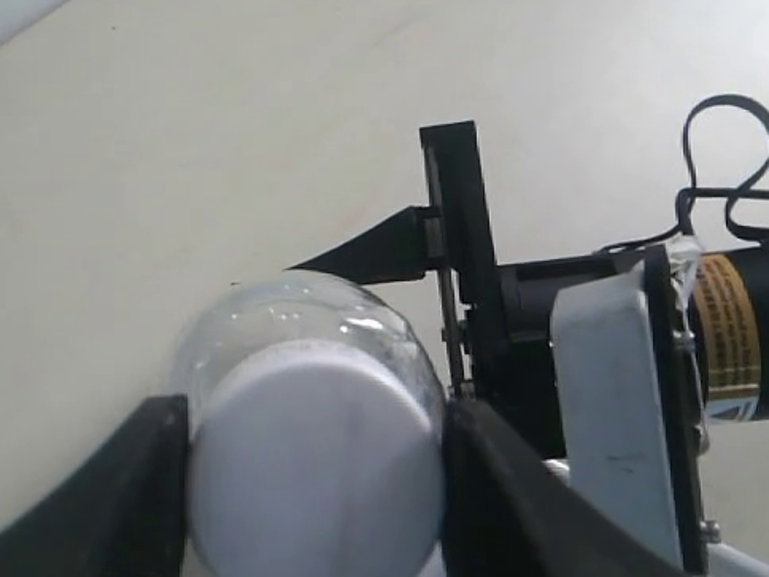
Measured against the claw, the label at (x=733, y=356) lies right.
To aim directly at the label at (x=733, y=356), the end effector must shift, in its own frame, down.
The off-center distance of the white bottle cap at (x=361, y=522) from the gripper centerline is 3 millimetres right.
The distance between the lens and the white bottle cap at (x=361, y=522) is 82 millimetres.
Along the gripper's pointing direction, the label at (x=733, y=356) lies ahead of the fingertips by 107 millimetres.
